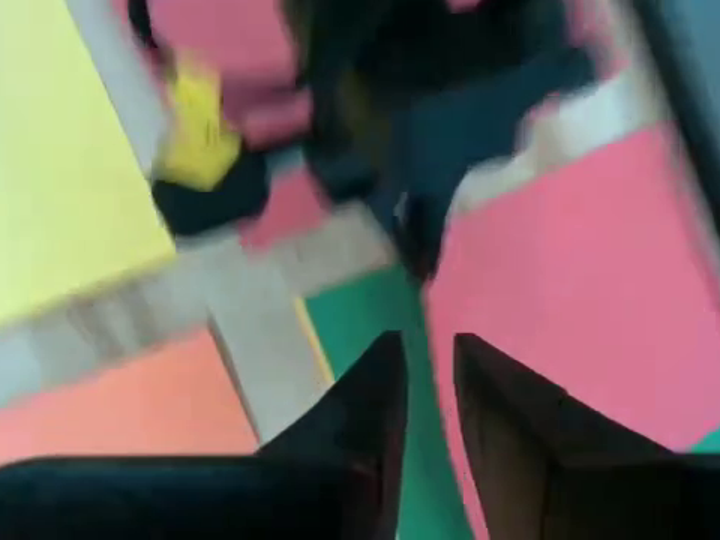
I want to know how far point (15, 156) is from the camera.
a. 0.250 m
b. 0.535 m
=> a
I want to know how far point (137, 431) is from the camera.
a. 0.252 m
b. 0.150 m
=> a
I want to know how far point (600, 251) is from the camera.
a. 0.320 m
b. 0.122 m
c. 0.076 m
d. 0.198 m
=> a
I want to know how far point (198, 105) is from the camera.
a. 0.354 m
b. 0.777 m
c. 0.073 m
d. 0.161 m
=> d
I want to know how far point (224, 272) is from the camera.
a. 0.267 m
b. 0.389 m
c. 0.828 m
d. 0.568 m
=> a
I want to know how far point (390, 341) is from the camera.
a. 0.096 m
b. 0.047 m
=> a
